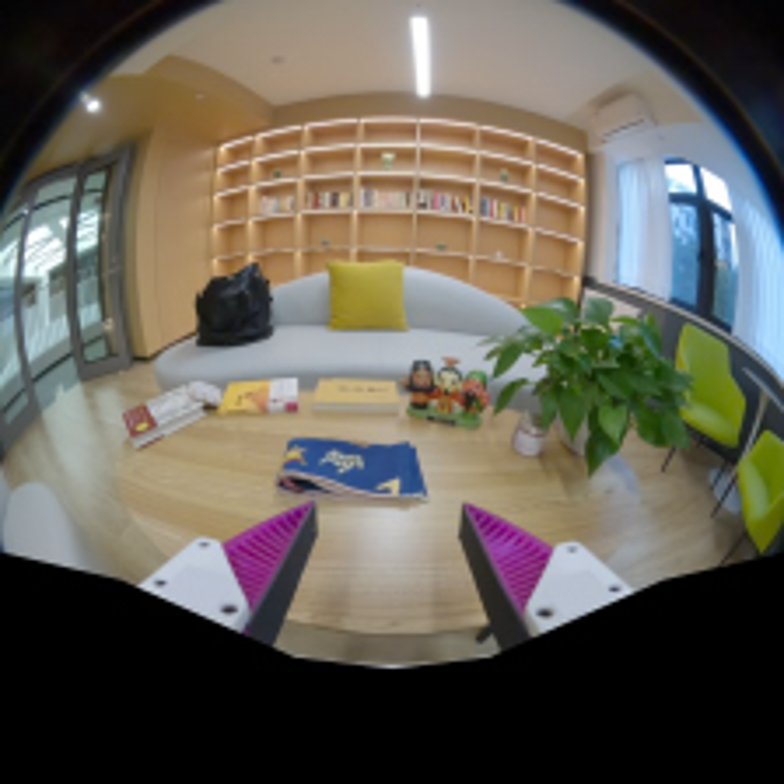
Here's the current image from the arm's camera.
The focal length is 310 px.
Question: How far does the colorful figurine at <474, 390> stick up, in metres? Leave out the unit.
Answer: 0.110

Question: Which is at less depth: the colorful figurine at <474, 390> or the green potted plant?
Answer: green potted plant

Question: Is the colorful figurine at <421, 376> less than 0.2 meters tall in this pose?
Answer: Yes

